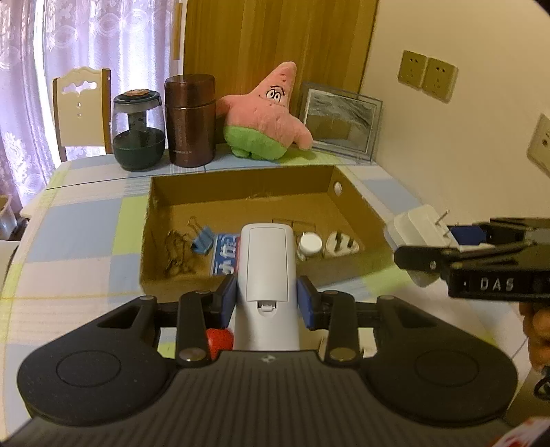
From the camera's point of view, is point (87,44) or point (367,64) farther away? Answer: point (87,44)
Order point (97,119) and point (183,415) by distance to the camera: which is closest? Answer: point (183,415)
Point (216,43) — depth? A rough figure will do. Answer: ~19 inches
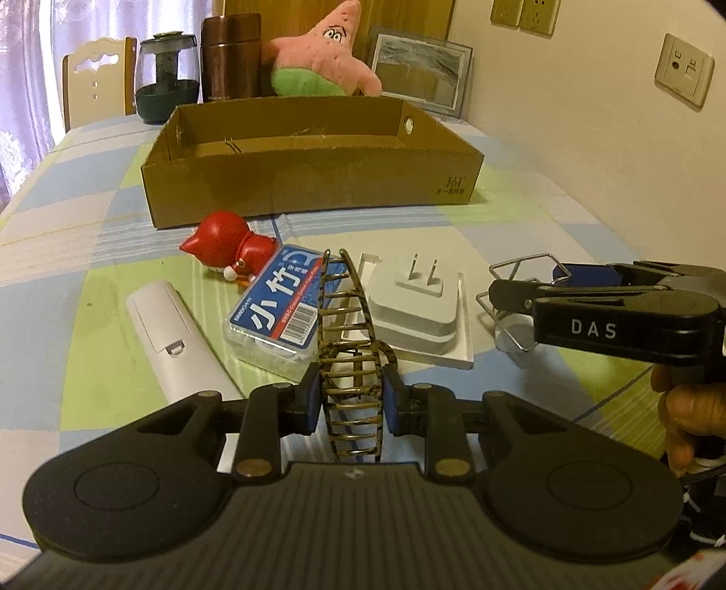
From the camera's point of view, is point (243,456) or point (520,197) farther away? Answer: point (520,197)
Order point (238,21) and point (413,506) by distance to the camera: which is closest? Answer: point (413,506)
Point (612,464) — depth? A rough figure will do. Answer: ~2 inches
